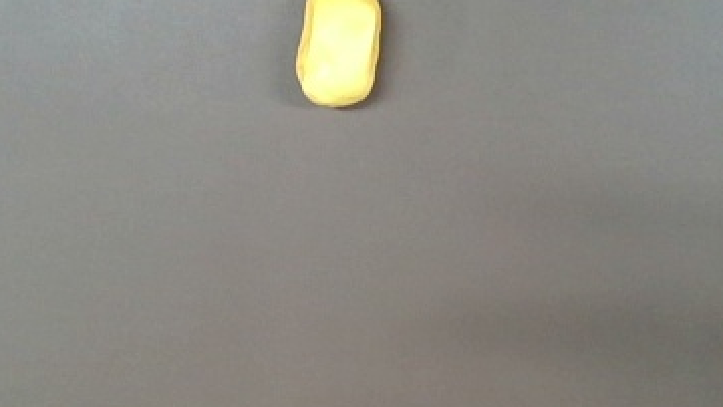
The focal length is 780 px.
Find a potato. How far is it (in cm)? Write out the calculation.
Position in the image: (337, 39)
Edges: (301, 34), (380, 48)
Size in pixels = √((380 - 301)² + (48 - 34)²) = 80 px
Physical size ≈ 5.7 cm
Distance from the camera = focal length × physical size / size in pixels = 780 × 5.7 / 80 = 55.6 cm
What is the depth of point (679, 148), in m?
0.61
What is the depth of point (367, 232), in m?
0.63
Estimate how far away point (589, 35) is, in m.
0.59
